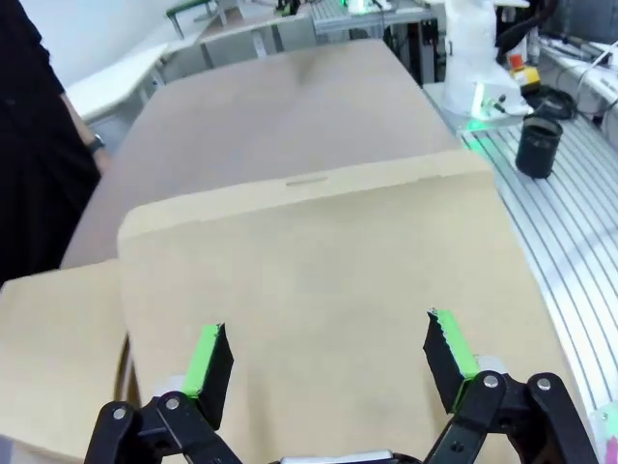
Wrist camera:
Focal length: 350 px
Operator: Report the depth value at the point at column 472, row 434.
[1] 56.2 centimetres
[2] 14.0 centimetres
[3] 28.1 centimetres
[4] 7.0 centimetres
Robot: 4
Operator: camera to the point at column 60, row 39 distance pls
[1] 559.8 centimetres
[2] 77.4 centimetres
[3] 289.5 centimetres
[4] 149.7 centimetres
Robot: 4
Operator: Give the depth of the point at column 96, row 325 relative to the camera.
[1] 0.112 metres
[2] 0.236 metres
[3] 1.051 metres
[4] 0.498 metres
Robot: 2
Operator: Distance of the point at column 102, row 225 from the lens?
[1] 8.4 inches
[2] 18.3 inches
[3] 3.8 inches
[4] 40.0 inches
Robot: 2
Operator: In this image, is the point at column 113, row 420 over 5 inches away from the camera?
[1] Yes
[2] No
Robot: 2
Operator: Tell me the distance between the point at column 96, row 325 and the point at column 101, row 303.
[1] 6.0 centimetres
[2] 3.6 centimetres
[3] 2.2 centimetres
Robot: 3
